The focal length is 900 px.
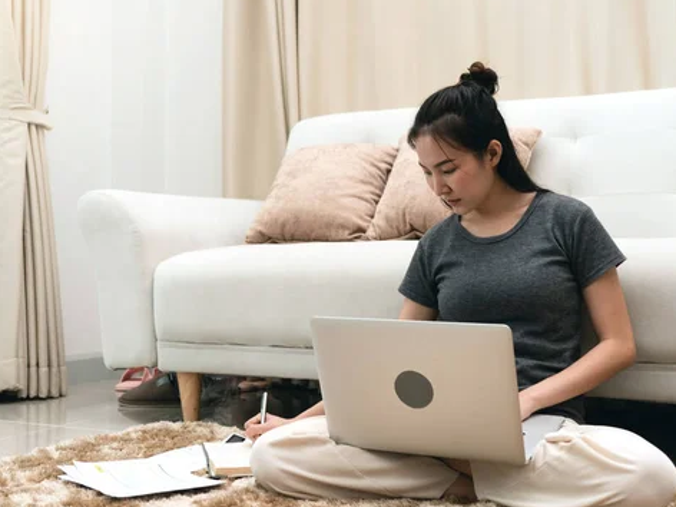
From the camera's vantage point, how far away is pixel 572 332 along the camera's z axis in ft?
4.93

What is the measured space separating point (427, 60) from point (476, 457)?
2.06 meters

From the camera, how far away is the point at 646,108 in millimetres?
2263

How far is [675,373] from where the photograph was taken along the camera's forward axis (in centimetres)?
166

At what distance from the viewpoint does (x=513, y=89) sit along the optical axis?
9.55 ft

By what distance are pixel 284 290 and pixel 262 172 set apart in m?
1.44

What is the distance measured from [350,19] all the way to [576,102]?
117 cm

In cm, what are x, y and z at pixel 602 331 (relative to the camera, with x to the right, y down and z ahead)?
(43, 13, 147)

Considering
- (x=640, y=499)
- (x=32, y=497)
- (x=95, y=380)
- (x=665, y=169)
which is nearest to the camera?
(x=640, y=499)

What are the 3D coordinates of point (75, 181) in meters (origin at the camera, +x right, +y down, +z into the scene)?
(-0.93, -0.26, 3.21)

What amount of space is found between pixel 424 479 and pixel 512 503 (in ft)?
0.50

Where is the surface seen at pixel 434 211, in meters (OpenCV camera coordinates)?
(0.24, -0.10, 2.20)

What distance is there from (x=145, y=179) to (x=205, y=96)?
1.35 ft

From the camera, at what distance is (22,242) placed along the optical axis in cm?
281

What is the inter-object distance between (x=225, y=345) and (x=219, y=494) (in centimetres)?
72

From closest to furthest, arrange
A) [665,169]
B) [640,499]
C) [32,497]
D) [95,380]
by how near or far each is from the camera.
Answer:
[640,499] → [32,497] → [665,169] → [95,380]

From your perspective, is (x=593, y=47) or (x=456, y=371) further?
(x=593, y=47)

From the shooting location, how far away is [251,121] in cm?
344

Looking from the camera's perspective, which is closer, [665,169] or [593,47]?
[665,169]

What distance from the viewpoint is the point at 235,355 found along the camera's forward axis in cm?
214

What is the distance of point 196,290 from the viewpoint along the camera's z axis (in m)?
2.15

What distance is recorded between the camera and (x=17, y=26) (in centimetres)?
285
